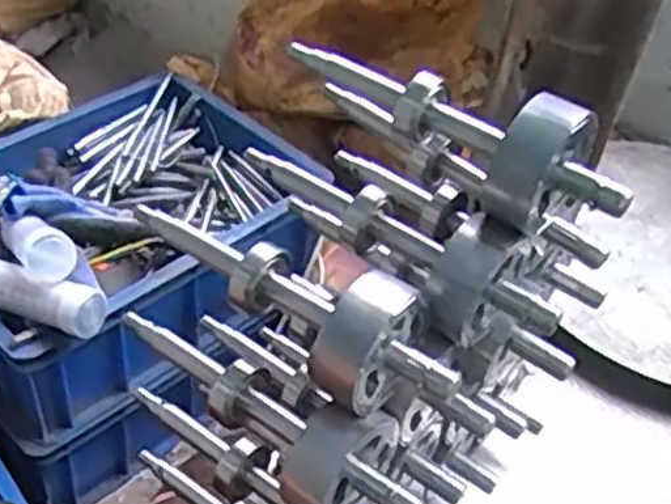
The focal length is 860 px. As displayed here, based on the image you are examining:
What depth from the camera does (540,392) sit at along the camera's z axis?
554mm

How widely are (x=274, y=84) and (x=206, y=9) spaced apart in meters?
0.58

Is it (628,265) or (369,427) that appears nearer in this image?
(369,427)

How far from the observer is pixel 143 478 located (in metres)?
0.98

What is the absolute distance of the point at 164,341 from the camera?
39.5 centimetres

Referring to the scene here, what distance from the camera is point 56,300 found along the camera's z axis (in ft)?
2.43

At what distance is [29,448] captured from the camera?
0.81 meters

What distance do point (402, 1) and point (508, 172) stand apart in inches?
30.78

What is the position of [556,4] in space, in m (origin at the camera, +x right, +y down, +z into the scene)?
(0.098, -0.109, 0.391)

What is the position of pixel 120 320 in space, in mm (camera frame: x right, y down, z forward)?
(-203, 64, 805)

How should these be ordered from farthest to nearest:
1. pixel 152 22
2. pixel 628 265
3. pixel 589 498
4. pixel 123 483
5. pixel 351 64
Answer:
1. pixel 152 22
2. pixel 123 483
3. pixel 628 265
4. pixel 589 498
5. pixel 351 64

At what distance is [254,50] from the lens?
112.4 centimetres

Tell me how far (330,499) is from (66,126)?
0.79 m

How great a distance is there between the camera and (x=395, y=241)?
0.37 m

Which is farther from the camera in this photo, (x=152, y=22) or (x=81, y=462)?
(x=152, y=22)

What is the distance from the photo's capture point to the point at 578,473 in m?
0.52

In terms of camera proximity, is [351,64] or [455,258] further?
[351,64]

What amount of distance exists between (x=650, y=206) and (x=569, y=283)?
10.95 inches

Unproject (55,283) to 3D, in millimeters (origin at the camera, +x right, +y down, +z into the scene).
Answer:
(-247, 28, 749)

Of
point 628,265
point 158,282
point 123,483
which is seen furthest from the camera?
point 123,483

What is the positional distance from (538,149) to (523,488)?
25.9 cm

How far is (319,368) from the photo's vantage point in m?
0.31

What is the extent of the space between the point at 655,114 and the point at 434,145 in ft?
2.40
